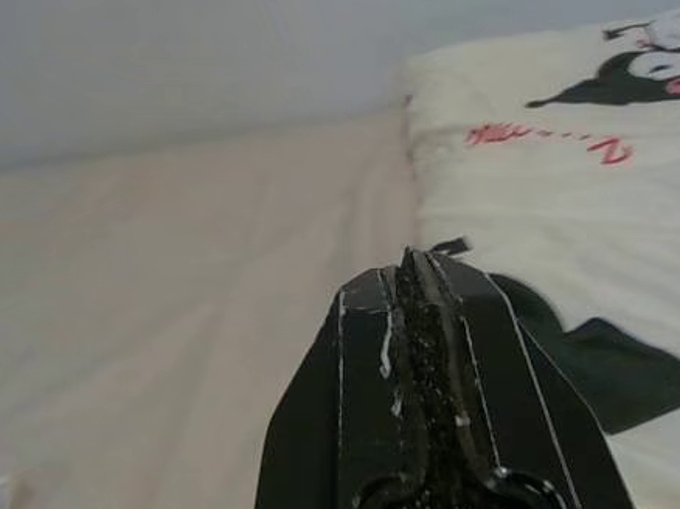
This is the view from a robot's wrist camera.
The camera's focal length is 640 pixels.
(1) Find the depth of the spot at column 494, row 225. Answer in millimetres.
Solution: 389 mm
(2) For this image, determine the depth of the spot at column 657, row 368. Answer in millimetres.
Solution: 264 mm
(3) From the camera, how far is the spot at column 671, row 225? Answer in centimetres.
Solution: 34.7 cm
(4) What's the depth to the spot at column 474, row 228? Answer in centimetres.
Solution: 39.3 cm
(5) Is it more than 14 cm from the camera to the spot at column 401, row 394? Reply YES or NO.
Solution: NO
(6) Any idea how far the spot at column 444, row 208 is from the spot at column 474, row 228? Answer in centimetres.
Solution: 4.2 cm
